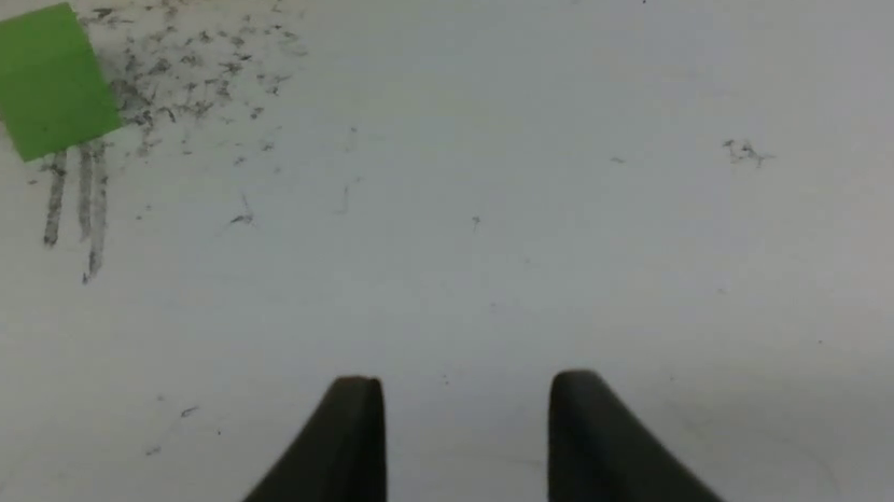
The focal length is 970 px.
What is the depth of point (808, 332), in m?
0.258
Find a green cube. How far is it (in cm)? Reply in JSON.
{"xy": [37, 59], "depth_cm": 31.6}
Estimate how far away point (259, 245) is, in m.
0.296
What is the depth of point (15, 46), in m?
0.322
